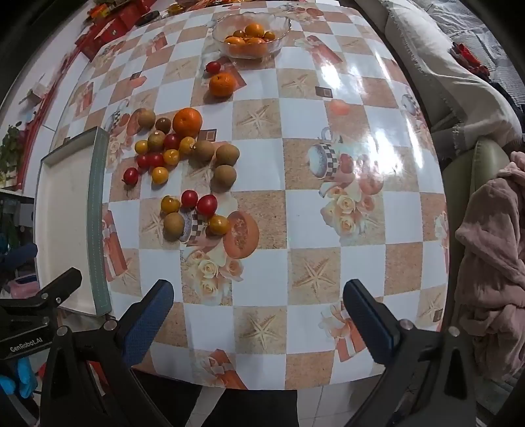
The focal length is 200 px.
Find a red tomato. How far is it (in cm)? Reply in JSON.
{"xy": [206, 205], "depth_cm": 21.3}
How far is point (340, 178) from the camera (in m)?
0.223
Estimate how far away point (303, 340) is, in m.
0.210
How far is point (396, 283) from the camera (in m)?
0.205
